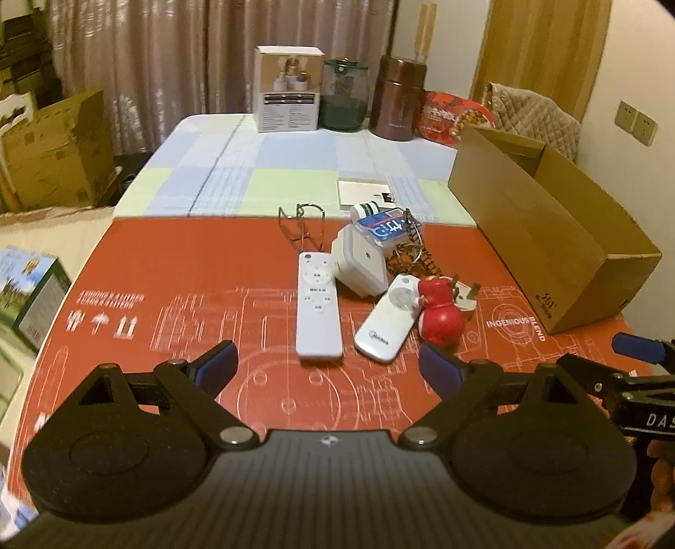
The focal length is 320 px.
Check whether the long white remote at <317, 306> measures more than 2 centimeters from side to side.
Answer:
yes
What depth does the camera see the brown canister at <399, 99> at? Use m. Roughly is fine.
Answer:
The depth is 0.61 meters.
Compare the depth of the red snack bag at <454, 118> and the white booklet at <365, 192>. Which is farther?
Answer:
The red snack bag lies farther out.
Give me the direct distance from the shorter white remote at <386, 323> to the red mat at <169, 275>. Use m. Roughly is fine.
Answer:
They're about 0.24 meters apart.
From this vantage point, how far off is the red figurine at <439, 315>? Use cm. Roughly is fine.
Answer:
Roughly 27 centimeters.
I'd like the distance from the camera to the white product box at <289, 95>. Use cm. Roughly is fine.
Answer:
The depth is 58 centimeters.
